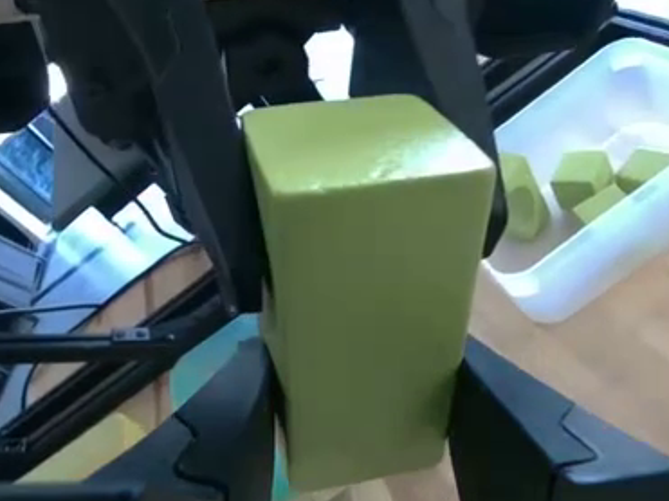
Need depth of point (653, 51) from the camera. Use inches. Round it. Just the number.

16

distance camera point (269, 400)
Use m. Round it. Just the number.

0.09

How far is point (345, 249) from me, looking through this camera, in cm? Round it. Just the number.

8

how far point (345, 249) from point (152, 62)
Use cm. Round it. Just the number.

4

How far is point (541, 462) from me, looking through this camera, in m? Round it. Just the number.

0.06

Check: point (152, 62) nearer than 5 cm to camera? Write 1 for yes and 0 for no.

0

